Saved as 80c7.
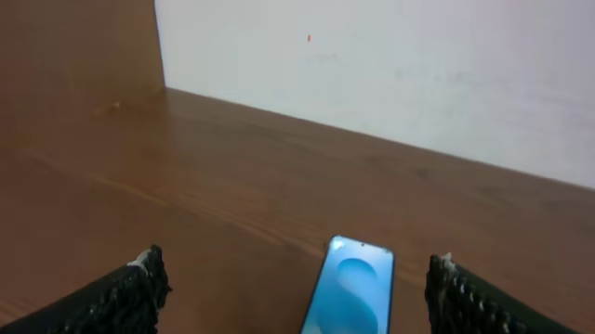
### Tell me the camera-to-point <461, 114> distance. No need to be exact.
Approx. 22 inches

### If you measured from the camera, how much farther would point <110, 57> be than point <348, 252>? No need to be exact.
Approx. 9 inches

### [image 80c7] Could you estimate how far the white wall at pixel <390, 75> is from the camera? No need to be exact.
Approx. 22 inches

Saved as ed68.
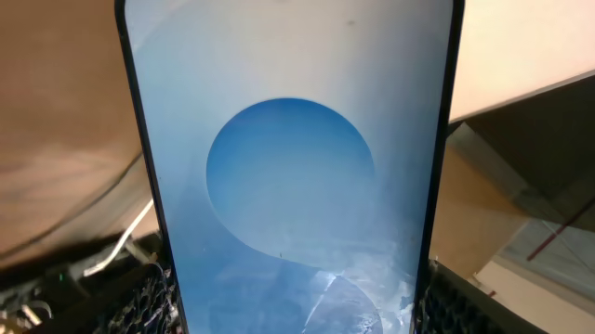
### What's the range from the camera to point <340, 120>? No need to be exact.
Approx. 3 inches

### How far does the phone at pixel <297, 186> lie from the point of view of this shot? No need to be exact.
Approx. 3 inches

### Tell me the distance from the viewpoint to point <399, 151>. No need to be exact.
Approx. 3 inches

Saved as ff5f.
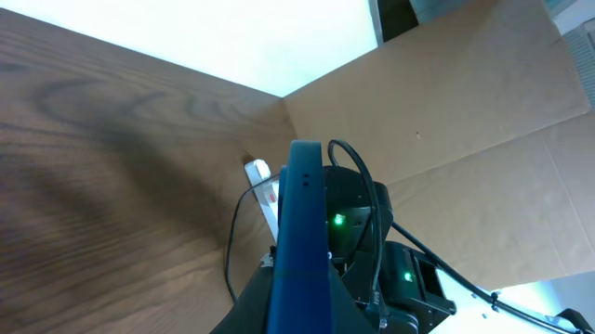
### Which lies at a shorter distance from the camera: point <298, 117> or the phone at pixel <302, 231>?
The phone at pixel <302, 231>

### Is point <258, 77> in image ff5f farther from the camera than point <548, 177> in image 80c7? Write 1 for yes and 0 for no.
1

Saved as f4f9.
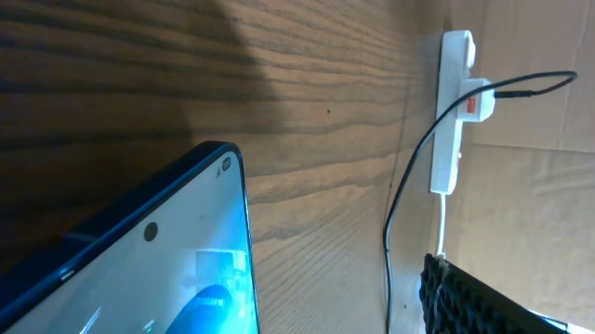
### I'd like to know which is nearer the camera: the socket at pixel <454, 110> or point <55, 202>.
Point <55, 202>

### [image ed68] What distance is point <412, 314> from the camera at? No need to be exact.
Approx. 4 inches

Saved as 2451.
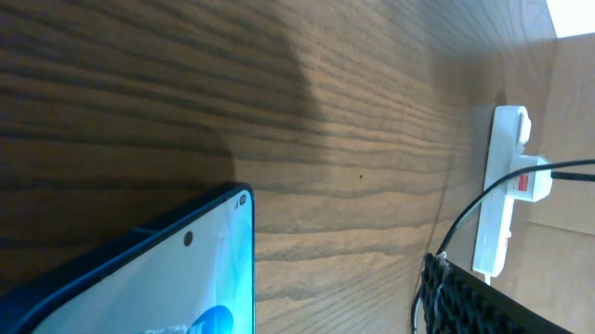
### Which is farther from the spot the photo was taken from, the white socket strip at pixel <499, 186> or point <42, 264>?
The white socket strip at pixel <499, 186>

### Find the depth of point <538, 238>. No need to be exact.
Approx. 26 inches

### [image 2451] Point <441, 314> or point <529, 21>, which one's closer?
Point <441, 314>

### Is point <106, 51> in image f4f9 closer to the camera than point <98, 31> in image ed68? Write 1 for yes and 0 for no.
1

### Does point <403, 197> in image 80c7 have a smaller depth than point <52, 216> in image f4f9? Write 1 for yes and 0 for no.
0

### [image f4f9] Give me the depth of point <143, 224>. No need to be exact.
Approx. 2 inches

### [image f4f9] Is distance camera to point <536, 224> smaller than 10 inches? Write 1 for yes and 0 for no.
0

